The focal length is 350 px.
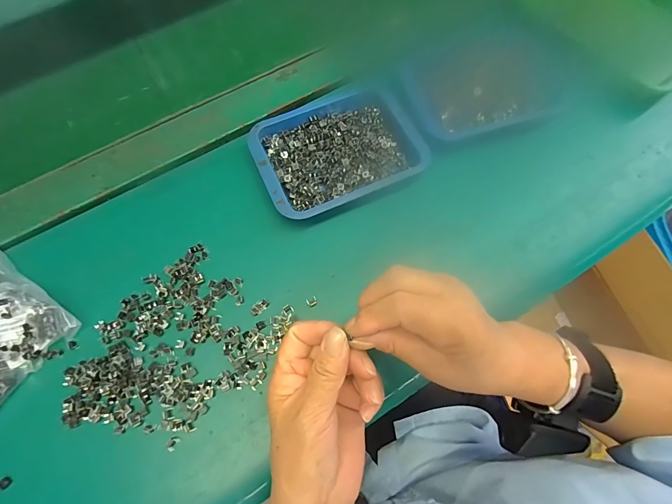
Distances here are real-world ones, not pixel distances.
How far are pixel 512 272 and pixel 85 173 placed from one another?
0.422 m

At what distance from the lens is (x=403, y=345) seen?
0.735 ft

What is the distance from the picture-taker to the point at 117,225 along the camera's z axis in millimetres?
344

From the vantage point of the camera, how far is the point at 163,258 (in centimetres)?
32.3

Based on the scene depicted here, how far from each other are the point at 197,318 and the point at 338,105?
10.07 inches

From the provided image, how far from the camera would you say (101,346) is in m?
0.290

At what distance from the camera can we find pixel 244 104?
0.386 metres

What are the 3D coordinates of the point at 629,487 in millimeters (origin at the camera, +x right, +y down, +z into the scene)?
(181, 146, 221)

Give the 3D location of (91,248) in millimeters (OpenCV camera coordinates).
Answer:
(-234, -4, 331)

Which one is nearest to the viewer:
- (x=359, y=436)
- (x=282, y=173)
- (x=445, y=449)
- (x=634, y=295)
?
(x=359, y=436)

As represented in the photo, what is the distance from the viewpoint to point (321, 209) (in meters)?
0.320

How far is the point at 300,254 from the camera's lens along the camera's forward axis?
1.072 ft

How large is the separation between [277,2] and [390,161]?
30.5 cm

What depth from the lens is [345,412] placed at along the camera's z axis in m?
0.251

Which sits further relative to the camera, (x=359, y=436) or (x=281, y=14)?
(x=281, y=14)

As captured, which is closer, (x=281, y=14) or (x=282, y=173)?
(x=282, y=173)

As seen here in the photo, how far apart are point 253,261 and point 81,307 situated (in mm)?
150

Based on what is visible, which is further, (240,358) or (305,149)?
(305,149)

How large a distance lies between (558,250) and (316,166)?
0.242 m

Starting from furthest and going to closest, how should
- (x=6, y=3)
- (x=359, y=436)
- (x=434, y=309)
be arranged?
(x=6, y=3), (x=359, y=436), (x=434, y=309)

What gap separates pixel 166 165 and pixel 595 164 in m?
0.439

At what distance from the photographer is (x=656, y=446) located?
245 mm

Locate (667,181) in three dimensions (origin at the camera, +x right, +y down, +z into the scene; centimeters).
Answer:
(33.2, -7.1, 35.7)
